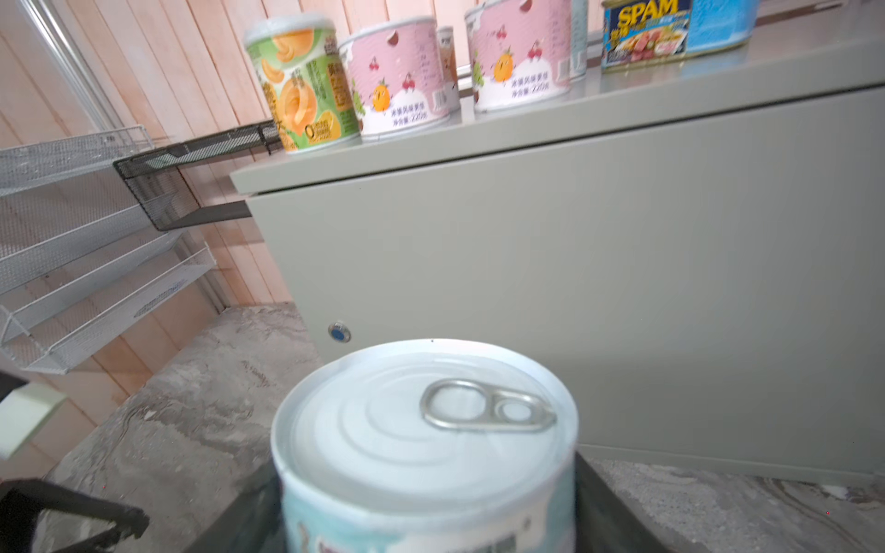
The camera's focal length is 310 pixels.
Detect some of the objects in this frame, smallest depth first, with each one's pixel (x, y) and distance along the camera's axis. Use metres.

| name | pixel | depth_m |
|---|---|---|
| pink can | [520, 50] | 0.206 |
| pink can | [394, 69] | 0.207 |
| gray metal cabinet | [706, 290] | 0.224 |
| green orange can | [298, 66] | 0.242 |
| blue spam can | [637, 33] | 0.248 |
| white wire basket | [54, 332] | 0.514 |
| black mesh shelf | [155, 178] | 0.624 |

